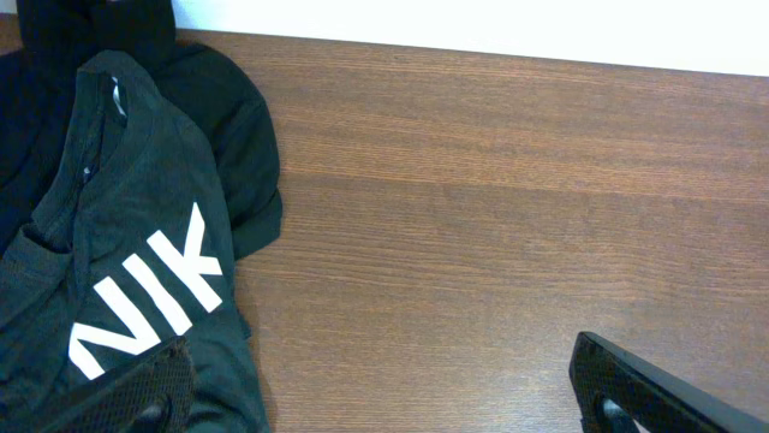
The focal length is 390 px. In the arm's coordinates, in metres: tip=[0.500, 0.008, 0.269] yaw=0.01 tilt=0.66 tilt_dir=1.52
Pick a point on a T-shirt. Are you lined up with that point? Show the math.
T-shirt: pixel (118, 260)
Spot straight below the gripper: (367, 313)
Error right in the image ≈ -0.220 m
Error up in the image ≈ 0.042 m
Image right, in the arm's axes = (cos(yaw), sin(yaw)) = (cos(0.01), sin(0.01)) = (1.000, 0.010)
Image up, in the arm's axes = (-sin(yaw), cos(yaw)) = (-0.010, 1.000)
Move = error right × image right + error up × image up = -0.220 × (1.000, 0.010) + 0.042 × (-0.010, 1.000) = (-0.220, 0.040) m
Target = tip + move = (0.500, 0.008) + (-0.220, 0.040) = (0.280, 0.048) m
Length of the move = √((-0.220)² + 0.040²) = 0.224 m
Lined up (within 0.02 m)? 0.224 ≥ 0.02, so no
